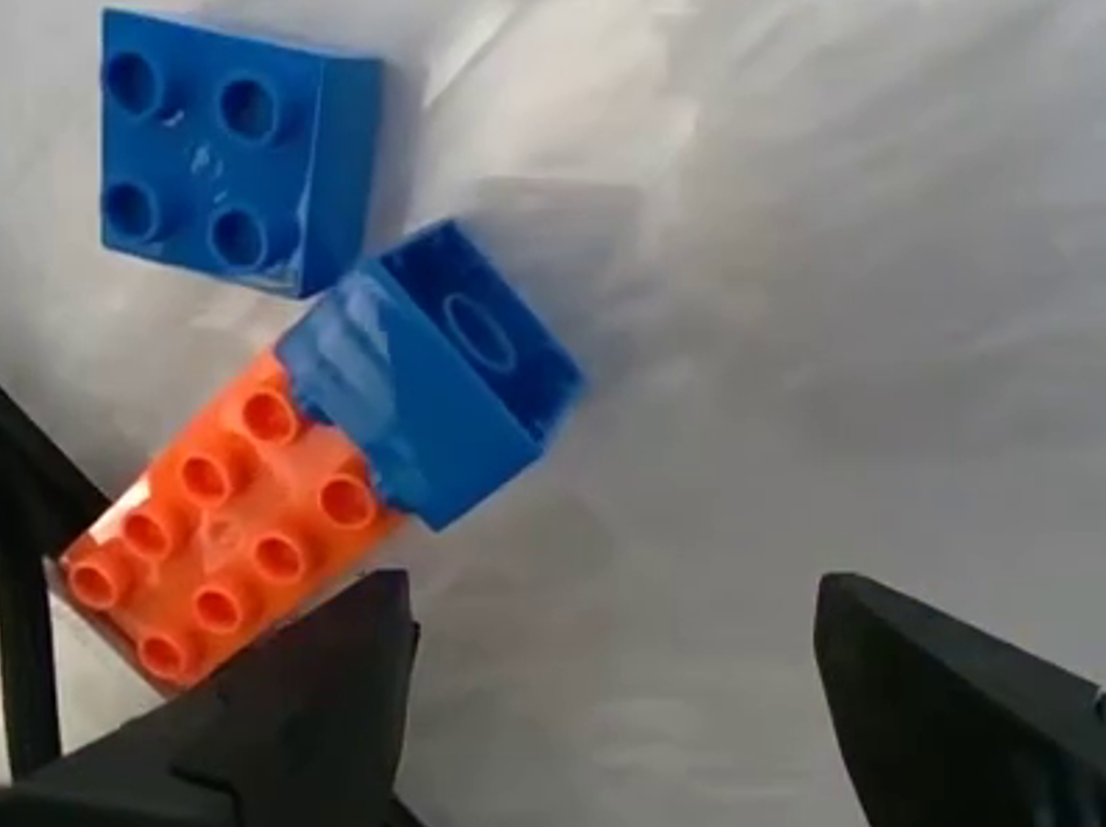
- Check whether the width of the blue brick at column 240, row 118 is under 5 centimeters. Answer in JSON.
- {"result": true}
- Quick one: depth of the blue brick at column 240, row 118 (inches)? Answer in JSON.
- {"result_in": 4.6}
